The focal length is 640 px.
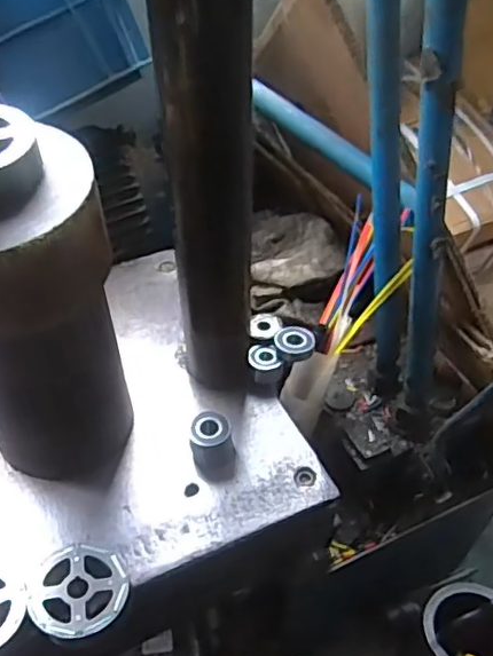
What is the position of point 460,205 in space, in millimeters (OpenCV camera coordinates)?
(319, -167, 1023)

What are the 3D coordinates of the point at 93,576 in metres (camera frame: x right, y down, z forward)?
(-0.121, 0.198, 0.471)

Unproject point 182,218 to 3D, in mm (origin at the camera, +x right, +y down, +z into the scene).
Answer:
(-50, -77, 525)

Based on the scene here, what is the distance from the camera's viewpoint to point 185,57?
0.437 m

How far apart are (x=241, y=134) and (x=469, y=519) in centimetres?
69.3

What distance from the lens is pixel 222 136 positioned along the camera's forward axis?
47.6cm

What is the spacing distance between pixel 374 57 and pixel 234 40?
16.0 cm

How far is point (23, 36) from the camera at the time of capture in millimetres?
702

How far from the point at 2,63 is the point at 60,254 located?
384 mm

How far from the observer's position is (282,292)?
82.5cm

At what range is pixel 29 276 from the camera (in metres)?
0.406

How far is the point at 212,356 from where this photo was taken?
1.967ft

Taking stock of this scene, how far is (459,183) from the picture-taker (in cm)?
106.6

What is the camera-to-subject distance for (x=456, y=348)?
2.420 feet

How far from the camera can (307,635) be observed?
902mm

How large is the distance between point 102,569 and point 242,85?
364 millimetres

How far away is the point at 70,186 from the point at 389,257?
332mm
